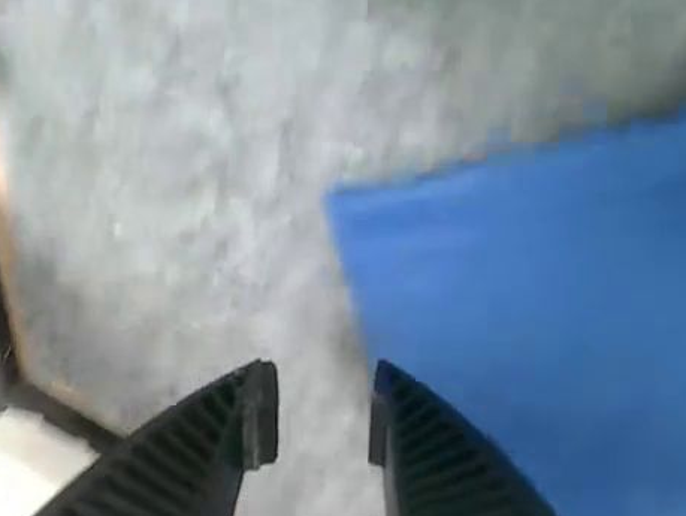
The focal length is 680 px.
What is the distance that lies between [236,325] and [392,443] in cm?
6.7

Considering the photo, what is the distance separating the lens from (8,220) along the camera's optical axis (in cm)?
14.5

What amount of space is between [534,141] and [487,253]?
26 mm

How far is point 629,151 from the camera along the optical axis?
0.121 m

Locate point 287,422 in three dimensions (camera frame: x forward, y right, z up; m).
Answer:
(0.184, -0.015, -0.044)

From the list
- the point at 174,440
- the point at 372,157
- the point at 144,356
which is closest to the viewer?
the point at 174,440

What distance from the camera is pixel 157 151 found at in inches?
5.14

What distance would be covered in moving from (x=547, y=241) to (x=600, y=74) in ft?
0.111

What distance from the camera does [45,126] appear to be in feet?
0.420

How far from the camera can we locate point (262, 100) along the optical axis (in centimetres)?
12.1

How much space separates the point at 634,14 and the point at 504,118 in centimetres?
2.5

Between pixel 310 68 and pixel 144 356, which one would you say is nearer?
pixel 310 68

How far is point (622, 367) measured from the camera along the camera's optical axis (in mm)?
155

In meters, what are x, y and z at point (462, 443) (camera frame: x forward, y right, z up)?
(0.104, 0.018, -0.027)

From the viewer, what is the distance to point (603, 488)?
0.598ft

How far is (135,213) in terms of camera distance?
0.141m

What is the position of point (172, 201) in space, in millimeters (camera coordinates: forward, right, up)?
(138, -35, 12)

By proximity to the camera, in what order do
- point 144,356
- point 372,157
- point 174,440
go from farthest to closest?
1. point 144,356
2. point 372,157
3. point 174,440

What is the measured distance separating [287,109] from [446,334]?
63 millimetres

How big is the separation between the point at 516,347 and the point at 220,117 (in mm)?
82

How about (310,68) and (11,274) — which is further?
(11,274)

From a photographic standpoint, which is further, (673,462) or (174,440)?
(673,462)

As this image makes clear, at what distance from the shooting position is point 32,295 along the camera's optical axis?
0.160 metres
